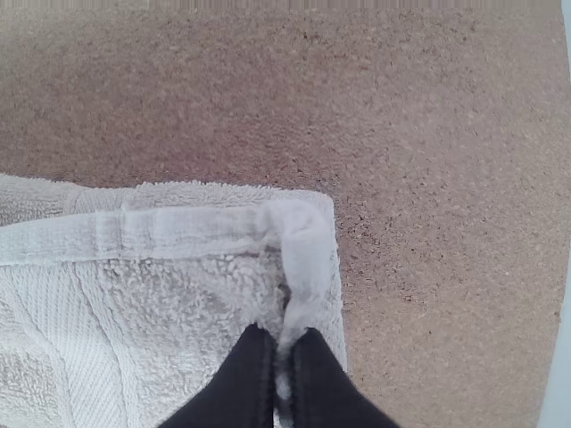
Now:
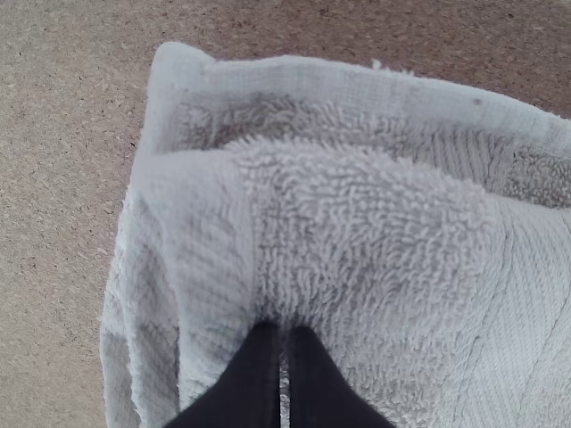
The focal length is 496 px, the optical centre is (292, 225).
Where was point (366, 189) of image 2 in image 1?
out of view
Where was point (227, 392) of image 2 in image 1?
on the gripper
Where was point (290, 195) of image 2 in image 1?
out of view
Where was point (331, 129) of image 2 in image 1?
out of view
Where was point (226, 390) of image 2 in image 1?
on the gripper
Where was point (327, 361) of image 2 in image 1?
on the gripper
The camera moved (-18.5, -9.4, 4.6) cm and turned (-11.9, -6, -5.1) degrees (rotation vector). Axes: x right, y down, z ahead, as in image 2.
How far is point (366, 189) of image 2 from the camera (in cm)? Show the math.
Same point in image 1: out of view, so can't triangulate
Depth ≈ 9.8 cm
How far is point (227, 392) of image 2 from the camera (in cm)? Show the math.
Same point in image 1: it moves with the camera, so can't triangulate
Depth ≈ 6.2 cm
